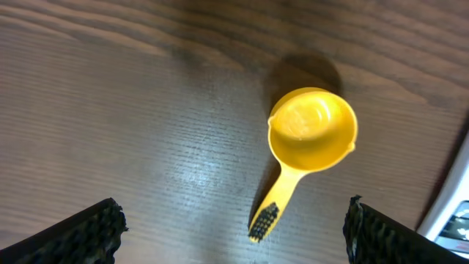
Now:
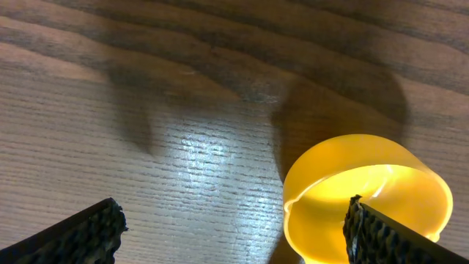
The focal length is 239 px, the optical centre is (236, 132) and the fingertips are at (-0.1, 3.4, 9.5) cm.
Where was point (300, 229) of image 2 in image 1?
[278, 147]
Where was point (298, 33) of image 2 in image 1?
[277, 34]
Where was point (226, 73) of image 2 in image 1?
[238, 54]
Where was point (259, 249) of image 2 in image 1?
[253, 177]
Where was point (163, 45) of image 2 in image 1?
[204, 37]
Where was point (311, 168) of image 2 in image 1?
[283, 100]
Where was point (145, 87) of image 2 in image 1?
[191, 61]
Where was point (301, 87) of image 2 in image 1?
[279, 64]
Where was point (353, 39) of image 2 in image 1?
[307, 39]
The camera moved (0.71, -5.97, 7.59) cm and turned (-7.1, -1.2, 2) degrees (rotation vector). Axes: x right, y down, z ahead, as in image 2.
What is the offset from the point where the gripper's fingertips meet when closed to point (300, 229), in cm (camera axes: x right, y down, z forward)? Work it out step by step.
In image 1: (278, 147)
Lens distortion: small
Corrected for the turn = (278, 147) rotated by (7.1, 1.2, -2) degrees = (283, 116)
Shift in y = 116 − 229 = -113 px
Pixels from centre = 116 − 132 = -16 px
Depth = (focal length × move down − pixels from centre × move ahead) ÷ shift = (239 × (-5.97) − (-16) × 7.59) ÷ (-113) = (-1426.83 − (-121.44)) ÷ (-113) = -1305.39 ÷ (-113) = 11.6 cm
Right of the camera = (x − centre x) × depth ÷ focal length = (300 − 236) × 11.6 ÷ 239 = 3.1 cm
Down from the camera = (y − centre y) × depth ÷ focal length = (229 − 132) × 11.6 ÷ 239 = 4.7 cm
Offset = (right, down, depth) − fingertips = (3.1, 4.7, 11.6) − (-0.1, 3.4, 9.5) = (3.2, 1.3, 2.1) cm
Would the fingertips close on that exact spot? no
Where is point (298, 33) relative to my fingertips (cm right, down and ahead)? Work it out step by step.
In image 1: (277, 34)
Lens distortion: small
Corrected for the turn = (277, 34) rotated by (7.1, 1.2, -2) degrees = (281, -5)
Shift in y = -5 − 33 = -38 px
Pixels from centre = -5 − 132 = -137 px
Depth = (focal length × move down − pixels from centre × move ahead) ÷ shift = (239 × (-5.97) − (-137) × 7.59) ÷ (-38) = (-1426.83 − (-1039.83)) ÷ (-38) = -387 ÷ (-38) = 10.2 cm
Right of the camera = (x − centre x) × depth ÷ focal length = (298 − 236) × 10.2 ÷ 239 = 2.6 cm
Down from the camera = (y − centre y) × depth ÷ focal length = (33 − 132) × 10.2 ÷ 239 = -4.2 cm
Offset = (right, down, depth) − fingertips = (2.6, -4.2, 10.2) − (-0.1, 3.4, 9.5) = (2.7, -7.6, 0.7) cm
Would the fingertips close on that exact spot? no
